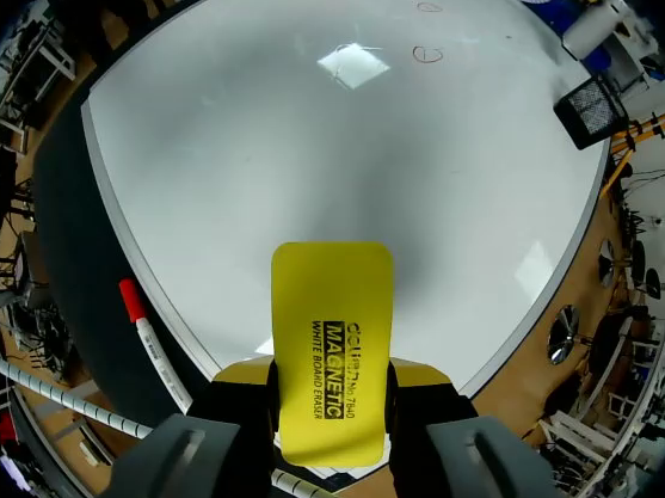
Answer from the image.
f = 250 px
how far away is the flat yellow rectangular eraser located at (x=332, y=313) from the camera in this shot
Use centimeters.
Its depth is about 8.9 centimeters.

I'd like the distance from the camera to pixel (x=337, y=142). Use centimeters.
Around 18.1 centimeters.

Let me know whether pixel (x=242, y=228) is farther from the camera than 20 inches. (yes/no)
No.

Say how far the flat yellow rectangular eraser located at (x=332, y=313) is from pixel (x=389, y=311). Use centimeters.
2.1 centimeters or so.

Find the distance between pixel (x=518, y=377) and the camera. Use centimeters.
About 18.7 centimeters from the camera.

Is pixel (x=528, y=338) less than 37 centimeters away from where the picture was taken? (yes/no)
Yes.

